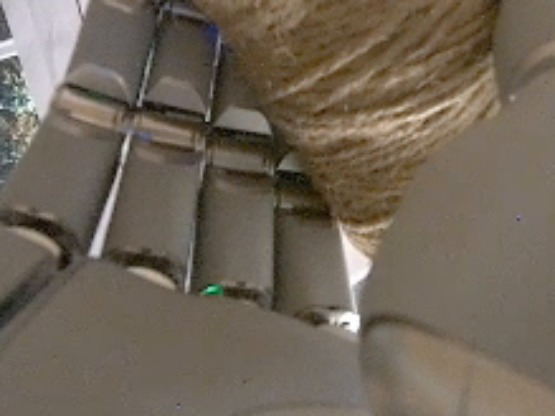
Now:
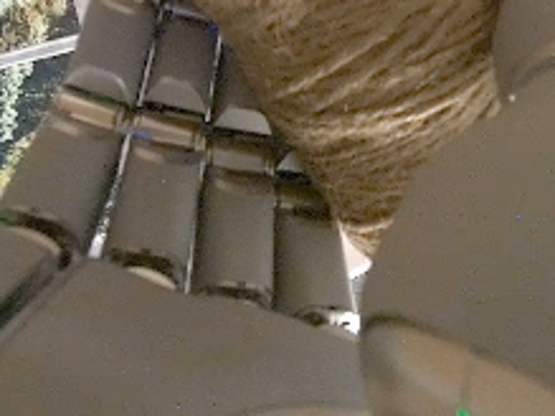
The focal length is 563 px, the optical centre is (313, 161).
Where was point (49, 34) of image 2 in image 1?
out of view
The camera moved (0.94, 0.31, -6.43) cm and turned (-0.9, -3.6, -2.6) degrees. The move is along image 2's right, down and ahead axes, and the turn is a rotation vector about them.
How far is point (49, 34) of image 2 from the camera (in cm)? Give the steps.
Same point in image 1: out of view, so can't triangulate
Depth by eye ≈ 51.1 cm
